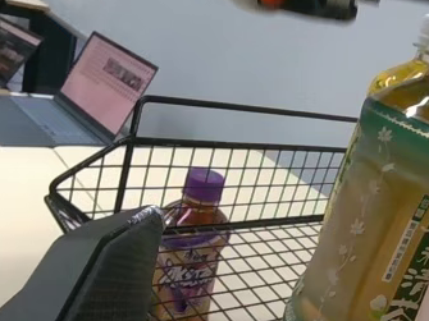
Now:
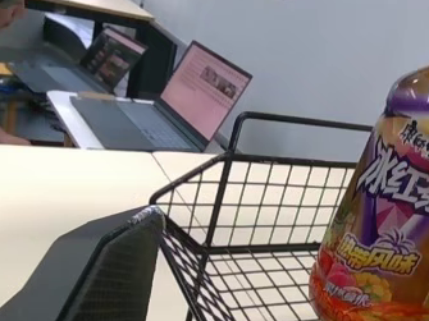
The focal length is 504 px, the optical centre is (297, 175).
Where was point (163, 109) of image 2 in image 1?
[64, 103]
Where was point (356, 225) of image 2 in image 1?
moved
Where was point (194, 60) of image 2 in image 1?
[95, 52]
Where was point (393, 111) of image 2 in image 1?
moved
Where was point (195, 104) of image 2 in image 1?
[98, 97]
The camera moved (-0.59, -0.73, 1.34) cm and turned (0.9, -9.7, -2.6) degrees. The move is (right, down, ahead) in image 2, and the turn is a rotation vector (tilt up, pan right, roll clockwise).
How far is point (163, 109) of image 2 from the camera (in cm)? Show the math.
Same point in image 1: (64, 103)
Lens distortion: small
Corrected for the turn = (64, 103) rotated by (-0.9, 9.7, 2.6) degrees = (164, 107)
Parallax in y = 107 - 109 = -2 px, too small to triangulate
Estimated depth ~ 130.3 cm
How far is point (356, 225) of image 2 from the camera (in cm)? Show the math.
Same point in image 1: it moved, so can't triangulate
Estimated depth ~ 20.7 cm
